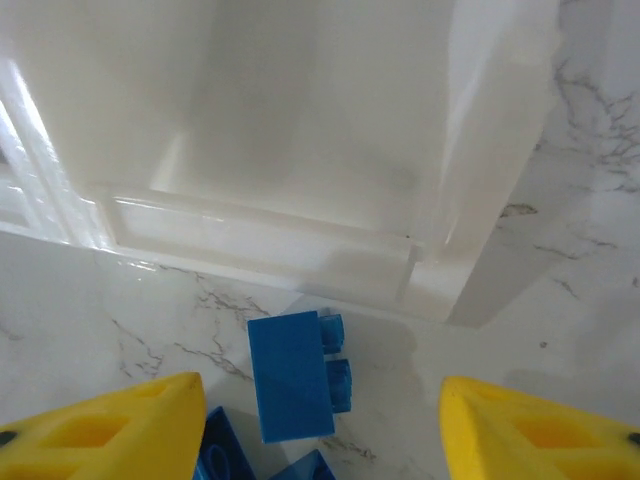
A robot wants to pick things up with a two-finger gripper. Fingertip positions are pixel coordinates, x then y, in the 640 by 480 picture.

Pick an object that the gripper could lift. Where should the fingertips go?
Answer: [[242, 366], [379, 346]]

